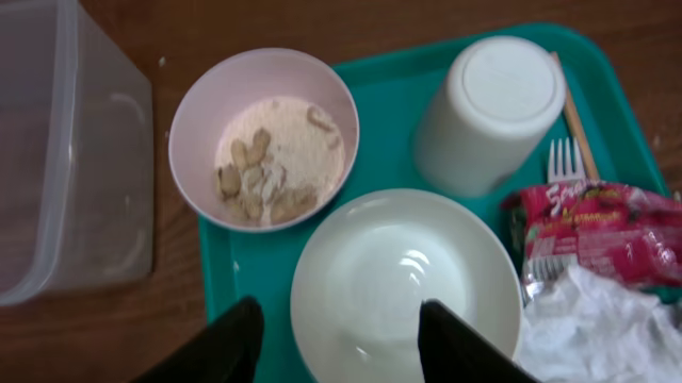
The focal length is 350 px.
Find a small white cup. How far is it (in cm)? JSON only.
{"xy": [493, 112], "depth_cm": 16.4}
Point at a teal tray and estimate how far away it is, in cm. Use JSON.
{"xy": [394, 79], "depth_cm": 26.9}
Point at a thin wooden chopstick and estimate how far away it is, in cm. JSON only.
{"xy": [577, 129], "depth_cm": 24.0}
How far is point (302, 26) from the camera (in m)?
0.293
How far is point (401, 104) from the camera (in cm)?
26.4
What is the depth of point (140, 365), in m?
0.231
